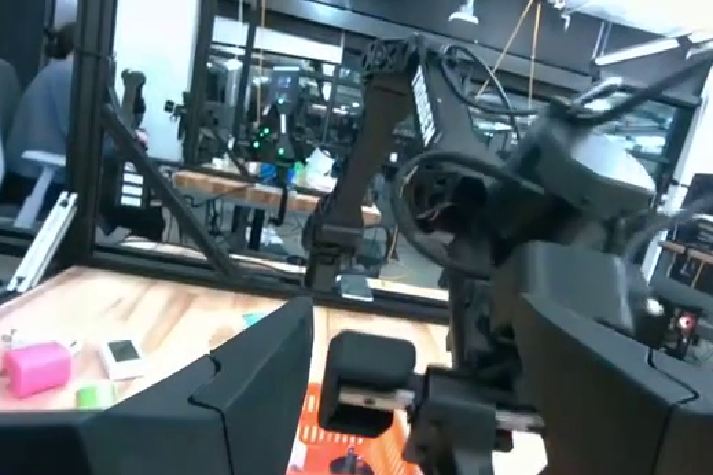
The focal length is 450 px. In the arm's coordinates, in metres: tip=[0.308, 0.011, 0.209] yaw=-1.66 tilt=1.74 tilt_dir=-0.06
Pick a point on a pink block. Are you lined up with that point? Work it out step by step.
Pink block: pixel (37, 364)
Spot straight below the gripper: below the image
Error right in the image ≈ -0.273 m
Error up in the image ≈ 0.243 m
Image right, in the arm's axes = (cos(yaw), sin(yaw)) = (cos(-1.66), sin(-1.66)) = (-0.089, -0.996)
Image up, in the arm's axes = (-sin(yaw), cos(yaw)) = (0.996, -0.089)
Move = error right × image right + error up × image up = -0.273 × (-0.089, -0.996) + 0.243 × (0.996, -0.089) = (0.266, 0.250) m
New position = tip + move = (0.308, 0.011) + (0.266, 0.250) = (0.574, 0.261) m
Length of the move = √(0.266² + 0.250²) = 0.365 m
Lined up (within 0.02 m)? 0.365 ≥ 0.02, so no
